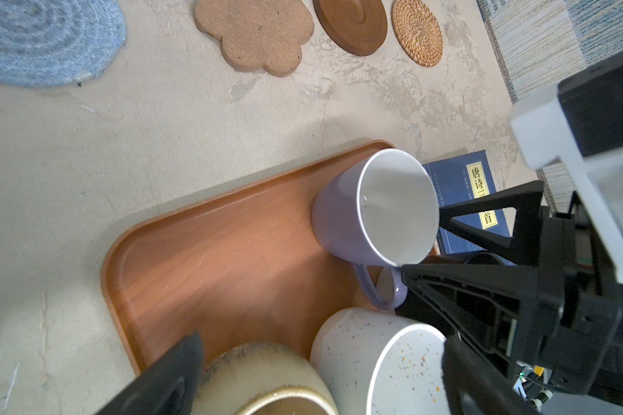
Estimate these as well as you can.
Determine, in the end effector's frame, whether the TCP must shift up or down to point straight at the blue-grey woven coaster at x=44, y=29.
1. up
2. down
1. up
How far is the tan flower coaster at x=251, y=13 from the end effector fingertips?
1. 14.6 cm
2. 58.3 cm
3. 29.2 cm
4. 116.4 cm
3. 29.2 cm
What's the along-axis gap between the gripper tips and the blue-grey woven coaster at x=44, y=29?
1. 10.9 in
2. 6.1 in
2. 6.1 in
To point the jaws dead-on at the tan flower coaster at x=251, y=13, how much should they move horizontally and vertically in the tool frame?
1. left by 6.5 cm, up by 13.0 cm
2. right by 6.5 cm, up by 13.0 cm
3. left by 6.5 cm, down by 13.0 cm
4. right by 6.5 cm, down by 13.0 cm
1. left by 6.5 cm, up by 13.0 cm
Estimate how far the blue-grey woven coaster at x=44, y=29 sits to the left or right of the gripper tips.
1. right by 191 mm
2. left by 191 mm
2. left by 191 mm
